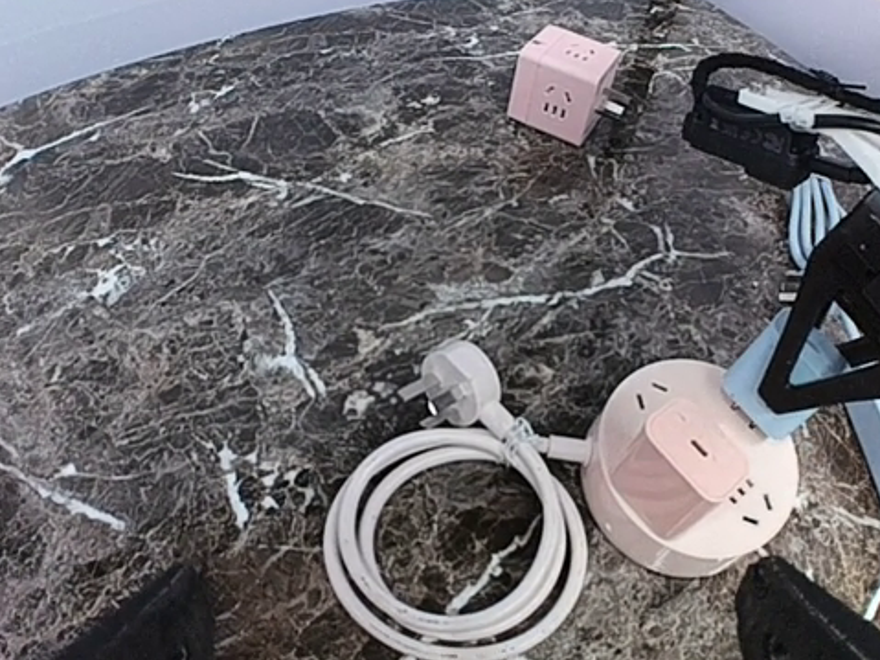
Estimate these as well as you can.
Q: If someone said the pink socket cube @ [564, 76] is farther from the camera than the round pink socket hub @ [688, 486], would they be right or wrong?
Options: wrong | right
A: right
Q: Reading the image from its top edge downward, does the pink socket cube @ [564, 76] come before the round pink socket hub @ [688, 486]?
Options: no | yes
A: yes
Q: In a camera frame with z pointing forward, is the z-offset from the pink socket cube @ [564, 76] to the round pink socket hub @ [688, 486] positive or negative?
Options: negative | positive
A: negative
Q: Is a leftward sweep from the image centre the one that risks meeting the round pink socket hub @ [688, 486]?
Options: no | yes
A: no
